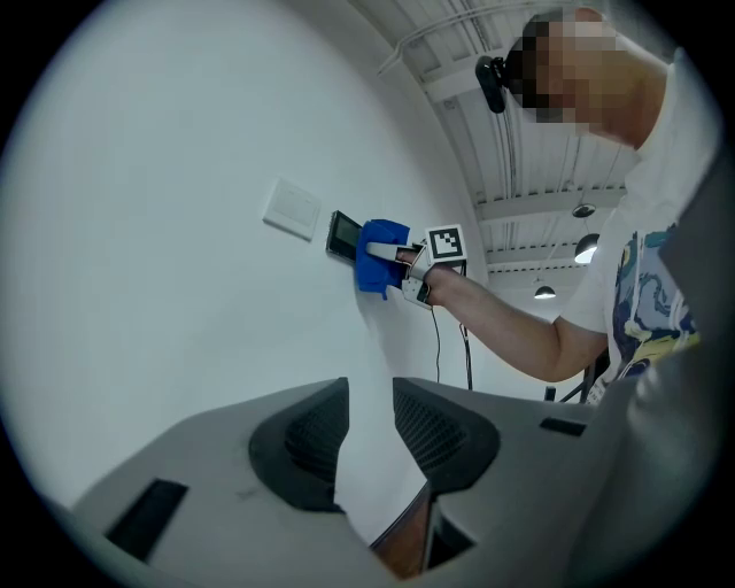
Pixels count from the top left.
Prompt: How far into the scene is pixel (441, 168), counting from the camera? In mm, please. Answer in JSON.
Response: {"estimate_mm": 975}

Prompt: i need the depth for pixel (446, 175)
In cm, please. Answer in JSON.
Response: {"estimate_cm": 103.9}

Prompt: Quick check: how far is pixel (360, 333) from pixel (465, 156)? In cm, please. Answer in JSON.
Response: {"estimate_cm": 200.4}

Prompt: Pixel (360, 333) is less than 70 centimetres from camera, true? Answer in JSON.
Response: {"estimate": true}

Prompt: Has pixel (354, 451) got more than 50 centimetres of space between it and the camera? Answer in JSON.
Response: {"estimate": false}

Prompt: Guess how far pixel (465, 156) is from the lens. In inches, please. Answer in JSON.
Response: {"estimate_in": 52.4}

